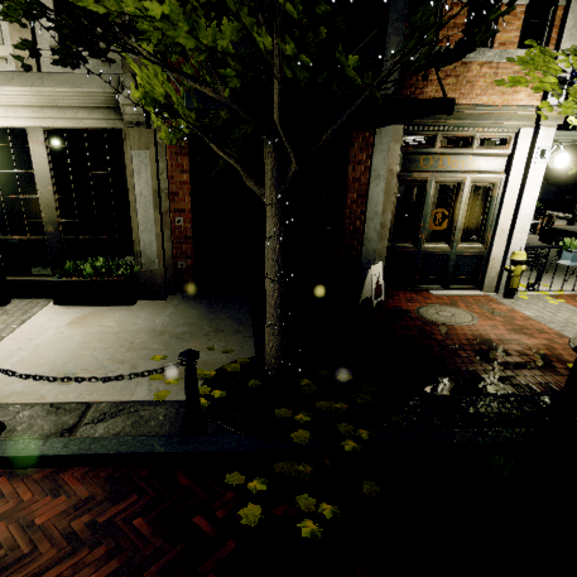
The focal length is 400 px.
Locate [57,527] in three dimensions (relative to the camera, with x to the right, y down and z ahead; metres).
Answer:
(-1.79, 1.85, 2.84)

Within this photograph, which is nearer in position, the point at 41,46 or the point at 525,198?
the point at 41,46

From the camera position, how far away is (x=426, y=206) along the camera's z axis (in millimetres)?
8423

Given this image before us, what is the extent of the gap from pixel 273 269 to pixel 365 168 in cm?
459

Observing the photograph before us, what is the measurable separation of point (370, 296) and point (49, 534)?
22.7 ft

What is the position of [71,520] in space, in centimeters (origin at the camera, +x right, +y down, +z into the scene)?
(-172, 184, 290)

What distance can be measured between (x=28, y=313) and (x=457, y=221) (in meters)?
8.31

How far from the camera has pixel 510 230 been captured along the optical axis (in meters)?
8.62

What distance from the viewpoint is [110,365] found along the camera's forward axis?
199 inches

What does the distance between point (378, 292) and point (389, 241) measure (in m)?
1.26

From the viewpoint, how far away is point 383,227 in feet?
27.2

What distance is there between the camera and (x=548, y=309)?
26.4 feet

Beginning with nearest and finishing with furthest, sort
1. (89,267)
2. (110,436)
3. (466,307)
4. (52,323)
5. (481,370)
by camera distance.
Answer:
(110,436), (481,370), (52,323), (89,267), (466,307)

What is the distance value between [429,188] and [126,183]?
18.8 feet

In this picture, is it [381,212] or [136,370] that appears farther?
[381,212]

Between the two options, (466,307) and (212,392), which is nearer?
(212,392)

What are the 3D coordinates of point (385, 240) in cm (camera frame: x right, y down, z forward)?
(190, -91, 837)

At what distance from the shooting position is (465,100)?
7.83 m

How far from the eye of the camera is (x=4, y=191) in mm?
6888

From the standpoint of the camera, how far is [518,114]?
314 inches

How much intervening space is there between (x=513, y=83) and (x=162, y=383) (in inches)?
234

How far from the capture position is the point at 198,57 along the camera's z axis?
2.71m

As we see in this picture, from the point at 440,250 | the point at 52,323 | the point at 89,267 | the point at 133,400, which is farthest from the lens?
the point at 440,250
